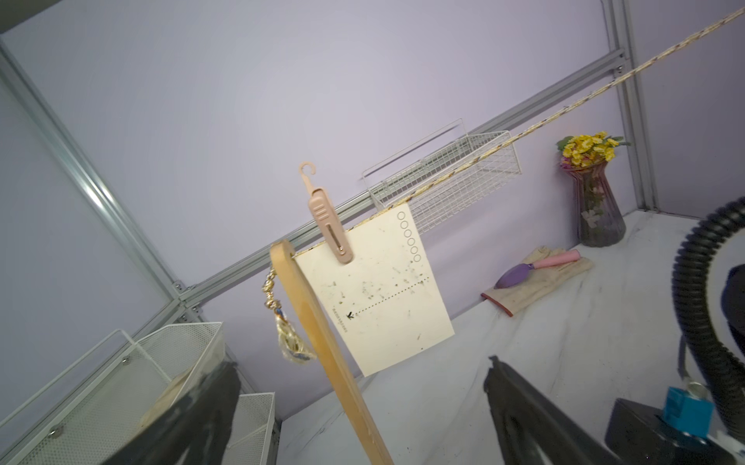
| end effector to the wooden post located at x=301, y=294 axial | 9 cm. |
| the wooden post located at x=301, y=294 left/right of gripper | Left. |
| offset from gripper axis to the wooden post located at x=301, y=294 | 5 cm left and 4 cm down. |
